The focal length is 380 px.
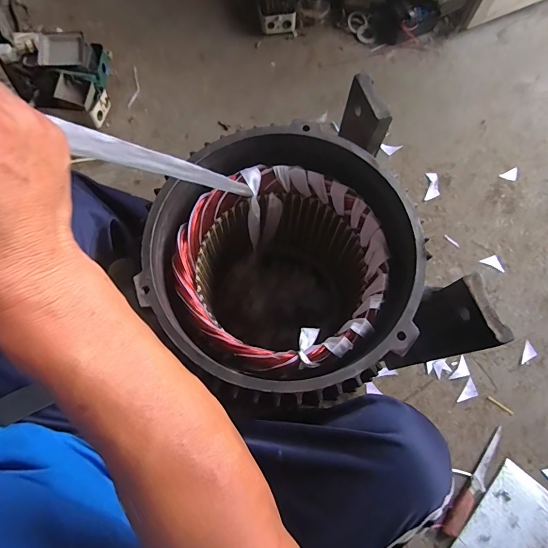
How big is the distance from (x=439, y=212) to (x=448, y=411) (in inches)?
19.19

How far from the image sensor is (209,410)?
0.229 metres

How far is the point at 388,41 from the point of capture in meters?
1.120

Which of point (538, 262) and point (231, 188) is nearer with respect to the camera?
point (231, 188)

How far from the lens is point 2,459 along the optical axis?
0.355m

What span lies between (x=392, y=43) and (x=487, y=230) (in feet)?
2.064

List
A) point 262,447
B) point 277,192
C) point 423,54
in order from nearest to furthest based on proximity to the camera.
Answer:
point 262,447 → point 277,192 → point 423,54

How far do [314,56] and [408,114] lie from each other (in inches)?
13.13

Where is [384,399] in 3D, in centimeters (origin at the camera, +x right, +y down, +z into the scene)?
(12.1, 13.7, 41.0)

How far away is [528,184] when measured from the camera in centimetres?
99.5

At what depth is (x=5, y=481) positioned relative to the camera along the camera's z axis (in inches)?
12.66

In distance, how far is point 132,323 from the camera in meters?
0.211

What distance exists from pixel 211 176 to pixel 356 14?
1021 millimetres

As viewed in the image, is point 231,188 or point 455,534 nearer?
point 231,188

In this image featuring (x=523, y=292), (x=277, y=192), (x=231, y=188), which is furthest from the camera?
(x=523, y=292)

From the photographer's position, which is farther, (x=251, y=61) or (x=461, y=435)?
(x=251, y=61)

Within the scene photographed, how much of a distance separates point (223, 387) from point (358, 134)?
398mm

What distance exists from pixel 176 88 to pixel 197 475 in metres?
1.093

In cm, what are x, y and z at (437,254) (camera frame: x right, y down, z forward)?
(40.3, -4.9, 92.8)

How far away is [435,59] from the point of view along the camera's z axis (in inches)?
43.24

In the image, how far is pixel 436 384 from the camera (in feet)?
2.750

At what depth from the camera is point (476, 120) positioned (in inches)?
41.61

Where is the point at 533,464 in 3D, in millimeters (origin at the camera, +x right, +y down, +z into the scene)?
(544, 400, 787)
